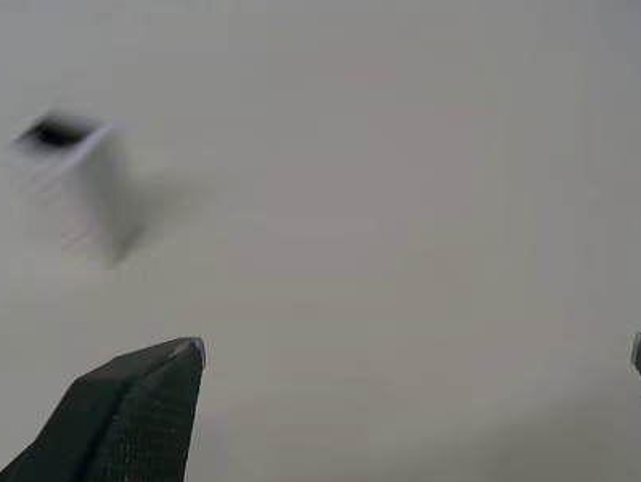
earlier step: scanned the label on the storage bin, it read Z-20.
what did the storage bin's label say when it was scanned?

the label on the bin read Z-20.

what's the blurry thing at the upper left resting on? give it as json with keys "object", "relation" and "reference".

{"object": "blurry white box-like thing with a dark top", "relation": "on", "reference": "plain pale surface"}

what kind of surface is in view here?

a plain, pale greyish surface

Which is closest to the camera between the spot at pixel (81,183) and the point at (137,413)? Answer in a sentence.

The point at (137,413) is nearer.

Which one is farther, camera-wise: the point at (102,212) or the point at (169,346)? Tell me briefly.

Probably the point at (102,212).

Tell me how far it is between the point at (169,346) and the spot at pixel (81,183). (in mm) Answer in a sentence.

My estimate is 67 millimeters.

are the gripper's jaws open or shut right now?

open, wide apart

